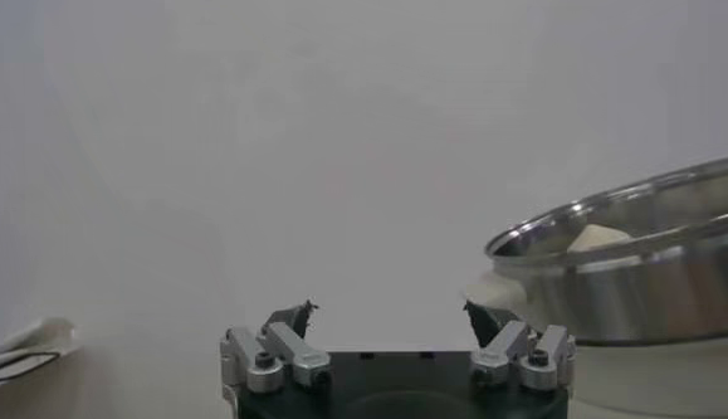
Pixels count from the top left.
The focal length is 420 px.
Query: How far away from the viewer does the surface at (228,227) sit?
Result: The camera is 67.4 cm from the surface at (228,227).
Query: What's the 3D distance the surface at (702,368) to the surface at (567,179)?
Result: Around 45.8 cm, point to point.
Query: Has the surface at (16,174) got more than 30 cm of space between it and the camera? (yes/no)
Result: yes
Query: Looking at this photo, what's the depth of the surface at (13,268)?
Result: It's about 66.7 cm away.
